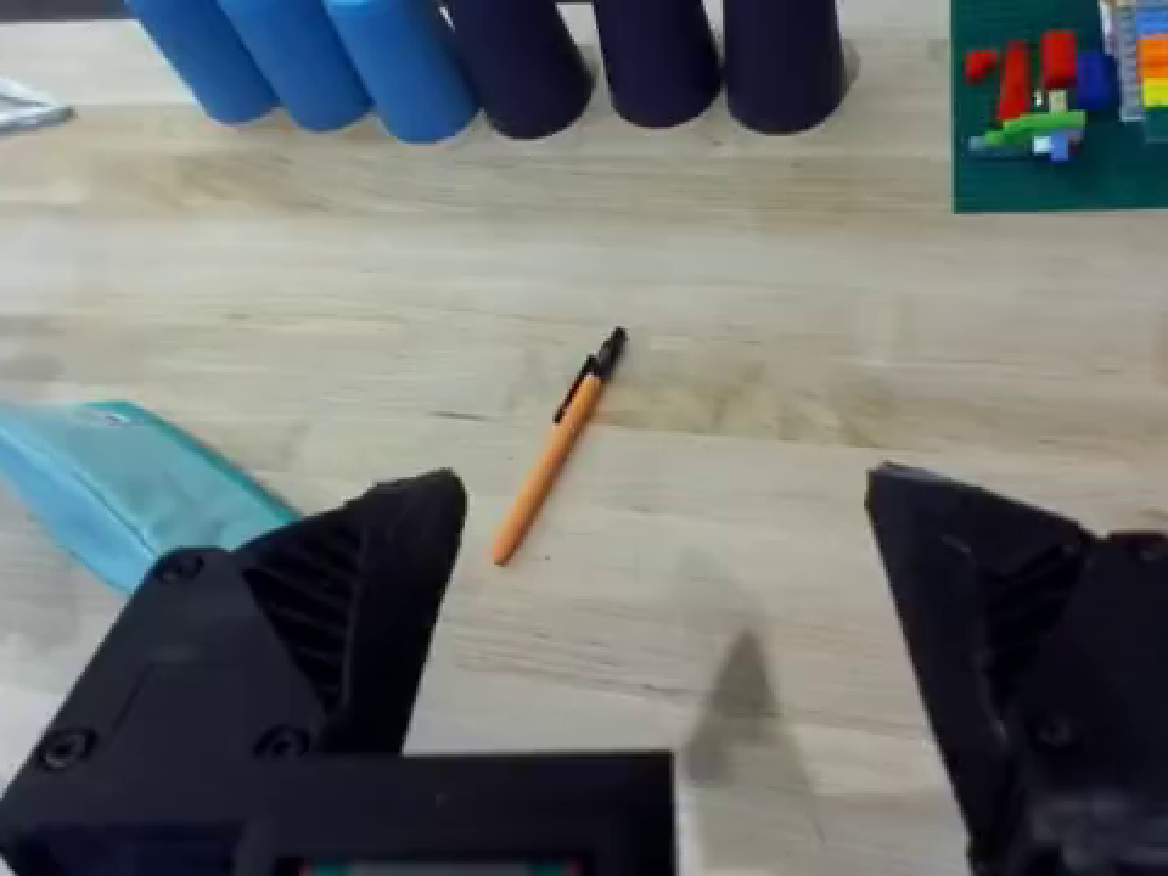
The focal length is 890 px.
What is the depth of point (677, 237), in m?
0.525
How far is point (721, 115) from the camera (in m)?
0.555
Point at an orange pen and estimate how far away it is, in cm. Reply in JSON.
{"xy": [570, 417], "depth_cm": 48.1}
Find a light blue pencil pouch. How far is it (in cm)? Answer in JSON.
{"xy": [132, 495], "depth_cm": 41.9}
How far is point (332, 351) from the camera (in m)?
0.541
